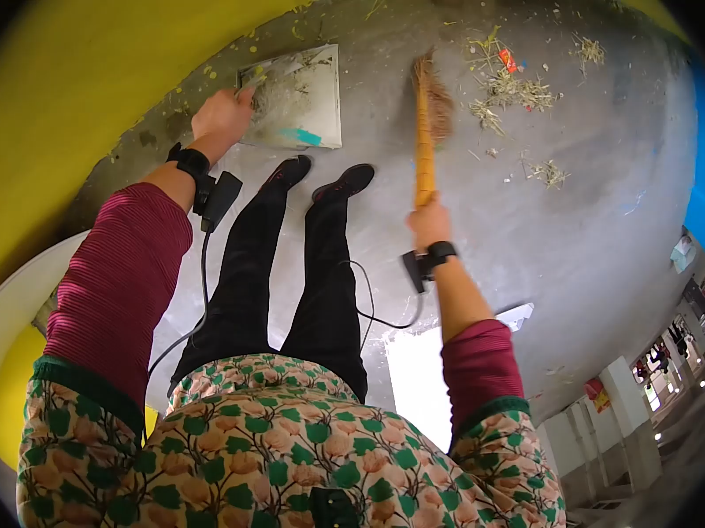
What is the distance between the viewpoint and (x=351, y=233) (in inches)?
41.66

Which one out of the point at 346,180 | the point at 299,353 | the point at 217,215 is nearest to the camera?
the point at 217,215

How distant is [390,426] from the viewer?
0.19 metres

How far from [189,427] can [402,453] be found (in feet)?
0.50

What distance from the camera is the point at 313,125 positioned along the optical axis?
2.560 ft

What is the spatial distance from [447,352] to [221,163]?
877 mm

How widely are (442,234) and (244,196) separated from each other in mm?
756

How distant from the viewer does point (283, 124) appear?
75.7 centimetres

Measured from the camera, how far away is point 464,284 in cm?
33.4

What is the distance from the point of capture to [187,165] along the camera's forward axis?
22.8cm

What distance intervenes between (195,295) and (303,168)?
33.99 inches

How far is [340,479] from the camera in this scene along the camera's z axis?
13.3 centimetres

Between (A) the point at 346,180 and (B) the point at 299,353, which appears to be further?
(A) the point at 346,180

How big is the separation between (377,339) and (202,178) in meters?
1.37

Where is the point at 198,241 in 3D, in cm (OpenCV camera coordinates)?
(-65.6, -10.0, 102.6)

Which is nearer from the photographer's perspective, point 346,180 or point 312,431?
point 312,431

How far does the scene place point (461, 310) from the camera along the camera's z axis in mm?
319

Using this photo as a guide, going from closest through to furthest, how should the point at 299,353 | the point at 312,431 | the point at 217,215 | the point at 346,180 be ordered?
the point at 312,431 < the point at 217,215 < the point at 299,353 < the point at 346,180

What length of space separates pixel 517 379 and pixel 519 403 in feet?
0.11

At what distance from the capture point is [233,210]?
94.5cm

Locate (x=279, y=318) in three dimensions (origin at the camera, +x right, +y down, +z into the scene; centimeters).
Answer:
(-34.1, 25.6, 122.3)

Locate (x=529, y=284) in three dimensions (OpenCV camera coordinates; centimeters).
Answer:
(100.2, 10.9, 129.5)
